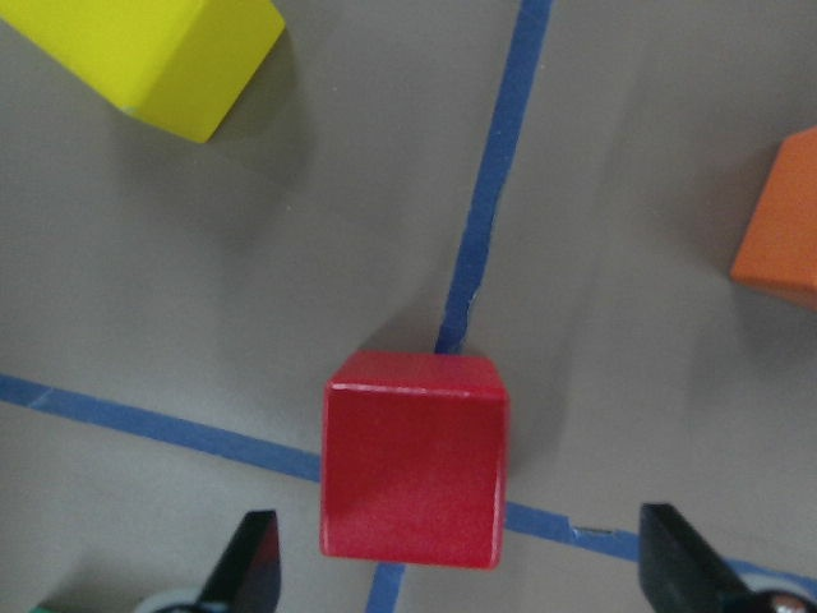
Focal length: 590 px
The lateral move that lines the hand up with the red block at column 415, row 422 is 1.1 cm to the left.
